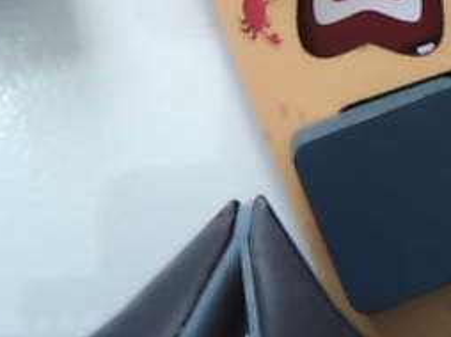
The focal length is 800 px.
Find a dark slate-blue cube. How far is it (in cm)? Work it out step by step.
Location: (400, 172)
Opposite edges: (373, 102), (443, 282)
Apparent span = sqrt((443 - 373)^2 + (282 - 102)^2) = 193 px
Real span ≈ 3.3 cm
Depth = focal length * real span / apparent span = 800 * 3.3 / 193 = 13.7 cm
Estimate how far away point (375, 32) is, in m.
0.147
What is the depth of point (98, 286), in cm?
16.0
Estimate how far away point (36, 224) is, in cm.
16.0
